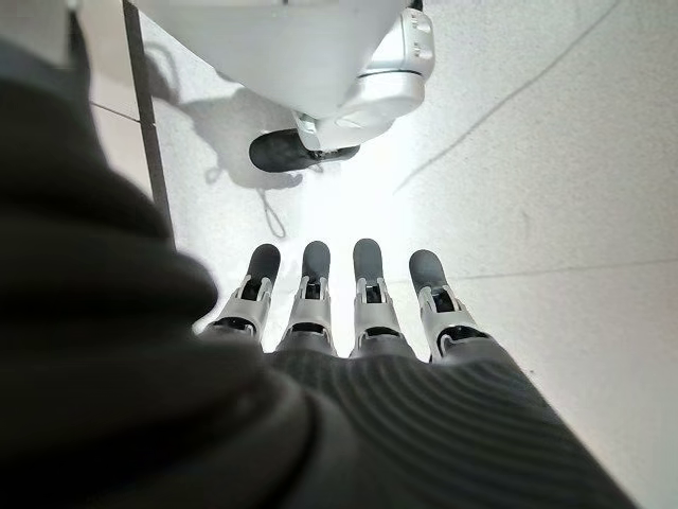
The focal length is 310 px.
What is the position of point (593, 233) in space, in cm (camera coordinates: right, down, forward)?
(48.1, -4.0, 52.9)

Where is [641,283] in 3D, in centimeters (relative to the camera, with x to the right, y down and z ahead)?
(57.7, 4.6, 53.6)

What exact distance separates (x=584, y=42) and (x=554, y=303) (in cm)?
42.9

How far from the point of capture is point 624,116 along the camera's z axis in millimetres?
498

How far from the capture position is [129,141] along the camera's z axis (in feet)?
1.334

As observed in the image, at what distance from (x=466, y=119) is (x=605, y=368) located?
20.31 inches

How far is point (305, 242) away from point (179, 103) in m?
0.302

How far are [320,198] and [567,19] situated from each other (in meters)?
0.481

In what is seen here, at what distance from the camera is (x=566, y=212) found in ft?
1.728

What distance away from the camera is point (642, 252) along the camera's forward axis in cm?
52.8

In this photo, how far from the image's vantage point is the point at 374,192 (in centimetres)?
53.7

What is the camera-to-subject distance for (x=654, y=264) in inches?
20.85

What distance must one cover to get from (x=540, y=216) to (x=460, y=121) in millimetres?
212

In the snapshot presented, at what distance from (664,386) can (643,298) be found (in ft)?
0.620

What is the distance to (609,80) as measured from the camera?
49.3 centimetres

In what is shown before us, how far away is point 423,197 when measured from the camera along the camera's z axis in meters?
0.538

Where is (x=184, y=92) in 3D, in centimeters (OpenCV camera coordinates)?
(-20.1, -26.3, 50.2)

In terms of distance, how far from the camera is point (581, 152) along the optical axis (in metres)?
0.511
